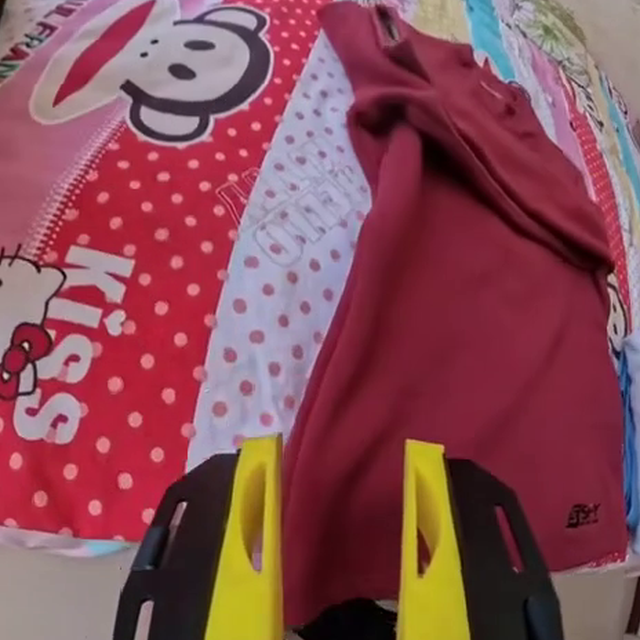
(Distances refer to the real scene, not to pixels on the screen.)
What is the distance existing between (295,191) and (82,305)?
17.3 cm

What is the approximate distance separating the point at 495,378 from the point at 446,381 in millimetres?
71

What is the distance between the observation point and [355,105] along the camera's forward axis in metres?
0.343

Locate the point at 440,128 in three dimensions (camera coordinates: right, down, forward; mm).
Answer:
(101, -177, 329)

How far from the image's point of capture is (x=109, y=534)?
16.1 centimetres

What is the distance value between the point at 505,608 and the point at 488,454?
0.911ft

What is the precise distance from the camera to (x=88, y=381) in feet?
0.606

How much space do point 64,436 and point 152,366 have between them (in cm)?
6.0

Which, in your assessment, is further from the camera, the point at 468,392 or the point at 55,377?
the point at 468,392

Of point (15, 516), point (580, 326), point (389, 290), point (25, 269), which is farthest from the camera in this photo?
point (580, 326)

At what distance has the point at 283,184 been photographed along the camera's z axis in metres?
0.299

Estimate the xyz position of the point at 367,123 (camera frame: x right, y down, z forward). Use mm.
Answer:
(40, -183, 346)

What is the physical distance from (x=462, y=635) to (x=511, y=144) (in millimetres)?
600

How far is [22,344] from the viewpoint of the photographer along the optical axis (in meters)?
0.175

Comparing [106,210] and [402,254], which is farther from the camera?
[402,254]

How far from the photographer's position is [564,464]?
36.3 cm

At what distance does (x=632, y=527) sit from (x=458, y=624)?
0.626 metres

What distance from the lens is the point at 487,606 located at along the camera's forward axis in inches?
2.25

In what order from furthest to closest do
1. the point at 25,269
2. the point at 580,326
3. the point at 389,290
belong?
the point at 580,326
the point at 389,290
the point at 25,269

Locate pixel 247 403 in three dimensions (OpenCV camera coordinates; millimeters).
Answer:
(-42, 47, 220)

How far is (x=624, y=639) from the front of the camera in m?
1.471

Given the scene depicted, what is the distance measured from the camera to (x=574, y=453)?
0.378m
